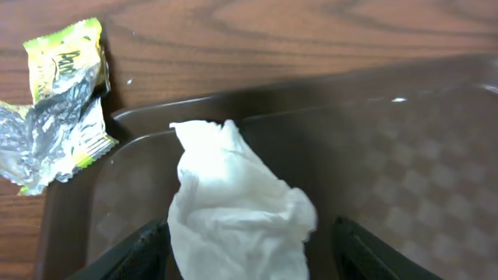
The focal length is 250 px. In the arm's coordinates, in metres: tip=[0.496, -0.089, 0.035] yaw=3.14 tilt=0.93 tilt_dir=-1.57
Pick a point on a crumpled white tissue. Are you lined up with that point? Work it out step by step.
Crumpled white tissue: at (233, 210)
Spot straight below the gripper: (248, 235)
Gap right in the image ≈ -0.007 m
Gap up in the image ≈ 0.011 m
Image right, in the arm's axes = (cos(yaw), sin(yaw)) = (cos(3.14), sin(3.14)) = (-1.000, 0.002)
Image up, in the arm's axes = (-sin(yaw), cos(yaw)) = (-0.002, -1.000)
Move = gap right · image right + gap up · image up = -0.007 · (-1.000, 0.002) + 0.011 · (-0.002, -1.000) = (0.007, -0.011) m
New position = tip + move = (0.496, -0.089) + (0.007, -0.011) = (0.503, -0.100) m
Length of the move = √(0.007² + (-0.011)²) = 0.013 m
Lined up (within 0.02 m)? 0.013 < 0.02, so yes
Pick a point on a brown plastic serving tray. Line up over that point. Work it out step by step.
Brown plastic serving tray: at (405, 171)
Spot straight below the gripper: (248, 235)
Gap right in the image ≈ 0.092 m
Gap up in the image ≈ 0.039 m
Image right, in the arm's axes = (cos(yaw), sin(yaw)) = (cos(3.14), sin(3.14)) = (-1.000, 0.002)
Image up, in the arm's axes = (-sin(yaw), cos(yaw)) = (-0.002, -1.000)
Move = gap right · image right + gap up · image up = 0.092 · (-1.000, 0.002) + 0.039 · (-0.002, -1.000) = (-0.092, -0.039) m
New position = tip + move = (0.496, -0.089) + (-0.092, -0.039) = (0.404, -0.128) m
Length of the move = √((-0.092)² + (-0.039)²) = 0.100 m
Already lined up (within 0.02 m)? 0.100 ≥ 0.02, so no
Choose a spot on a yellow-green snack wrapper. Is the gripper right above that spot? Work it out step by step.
Yellow-green snack wrapper: at (57, 101)
Spot straight below the gripper: (248, 235)
Gap right in the image ≈ -0.112 m
Gap up in the image ≈ 0.073 m
Image right, in the arm's axes = (cos(yaw), sin(yaw)) = (cos(3.14), sin(3.14)) = (-1.000, 0.002)
Image up, in the arm's axes = (-sin(yaw), cos(yaw)) = (-0.002, -1.000)
Move = gap right · image right + gap up · image up = -0.112 · (-1.000, 0.002) + 0.073 · (-0.002, -1.000) = (0.112, -0.073) m
New position = tip + move = (0.496, -0.089) + (0.112, -0.073) = (0.608, -0.162) m
Length of the move = √(0.112² + (-0.073)²) = 0.134 m
Lined up (within 0.02 m)? 0.134 ≥ 0.02, so no
